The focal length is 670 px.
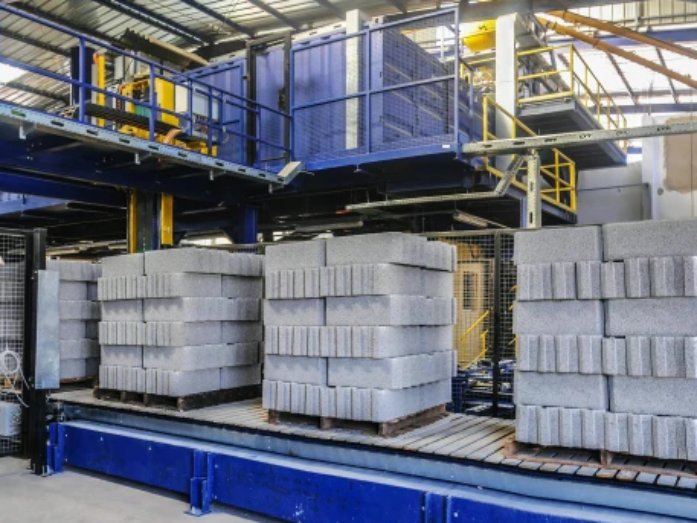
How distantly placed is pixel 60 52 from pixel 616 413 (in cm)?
1726

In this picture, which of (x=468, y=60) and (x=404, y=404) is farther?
(x=468, y=60)

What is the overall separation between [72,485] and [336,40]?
7.65 meters

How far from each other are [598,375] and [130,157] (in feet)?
23.8

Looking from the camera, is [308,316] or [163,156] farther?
[163,156]

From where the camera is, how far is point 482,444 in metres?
5.49

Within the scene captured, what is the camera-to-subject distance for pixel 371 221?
1408 centimetres

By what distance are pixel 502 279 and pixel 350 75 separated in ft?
17.4

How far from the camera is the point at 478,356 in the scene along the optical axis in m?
10.1

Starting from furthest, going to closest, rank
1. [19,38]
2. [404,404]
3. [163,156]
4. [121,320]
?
[19,38], [163,156], [121,320], [404,404]

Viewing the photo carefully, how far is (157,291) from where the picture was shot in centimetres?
707

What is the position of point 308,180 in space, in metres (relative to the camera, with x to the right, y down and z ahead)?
(-0.70, -1.42, 11.77)

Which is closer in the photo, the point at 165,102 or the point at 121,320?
the point at 121,320

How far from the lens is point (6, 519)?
584 cm

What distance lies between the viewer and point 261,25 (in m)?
16.7

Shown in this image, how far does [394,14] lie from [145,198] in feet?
25.1

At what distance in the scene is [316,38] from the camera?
11.8m

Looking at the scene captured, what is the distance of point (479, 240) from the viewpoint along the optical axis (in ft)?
28.9

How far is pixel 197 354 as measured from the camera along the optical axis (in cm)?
709

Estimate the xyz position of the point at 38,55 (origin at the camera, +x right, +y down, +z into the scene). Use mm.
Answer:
(-8277, -5506, 17826)

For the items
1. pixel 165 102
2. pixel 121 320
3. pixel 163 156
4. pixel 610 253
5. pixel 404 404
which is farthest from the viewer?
pixel 165 102

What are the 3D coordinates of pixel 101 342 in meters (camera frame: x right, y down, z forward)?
(-2.85, 0.93, 7.76)

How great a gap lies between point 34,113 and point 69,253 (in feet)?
50.3
